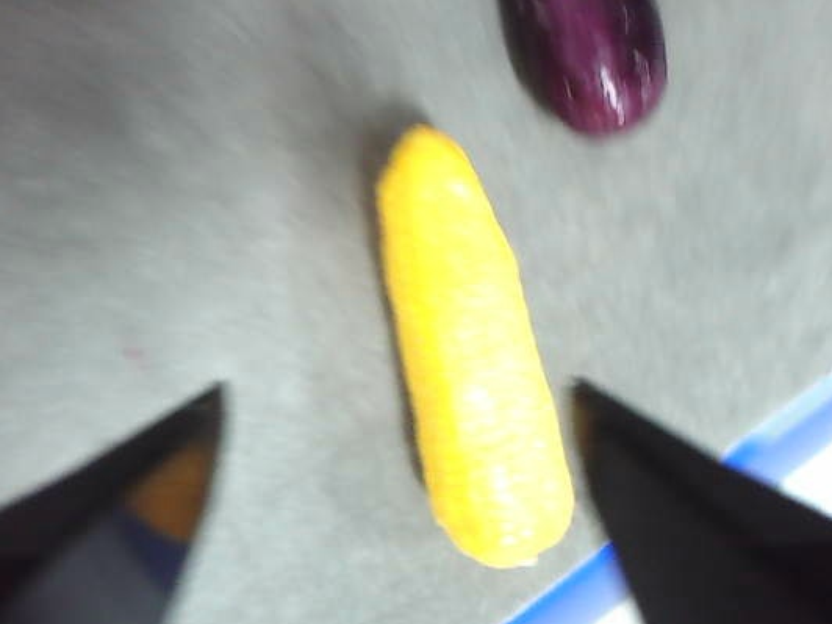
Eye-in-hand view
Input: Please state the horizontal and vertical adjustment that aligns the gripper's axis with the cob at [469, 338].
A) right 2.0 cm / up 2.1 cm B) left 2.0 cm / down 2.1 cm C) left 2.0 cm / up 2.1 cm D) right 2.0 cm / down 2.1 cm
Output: D
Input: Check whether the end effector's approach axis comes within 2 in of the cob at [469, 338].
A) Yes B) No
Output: A
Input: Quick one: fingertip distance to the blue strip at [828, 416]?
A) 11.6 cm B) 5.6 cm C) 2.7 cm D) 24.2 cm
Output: D
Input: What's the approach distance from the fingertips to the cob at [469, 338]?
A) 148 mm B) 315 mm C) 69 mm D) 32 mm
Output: C
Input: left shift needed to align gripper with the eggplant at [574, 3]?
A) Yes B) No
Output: B
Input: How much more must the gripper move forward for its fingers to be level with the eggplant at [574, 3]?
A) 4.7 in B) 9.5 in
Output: A
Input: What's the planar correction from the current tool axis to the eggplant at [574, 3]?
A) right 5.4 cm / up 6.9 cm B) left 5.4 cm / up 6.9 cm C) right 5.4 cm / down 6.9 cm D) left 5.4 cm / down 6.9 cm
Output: A
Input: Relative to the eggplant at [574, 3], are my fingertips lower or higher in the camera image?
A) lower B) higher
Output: A
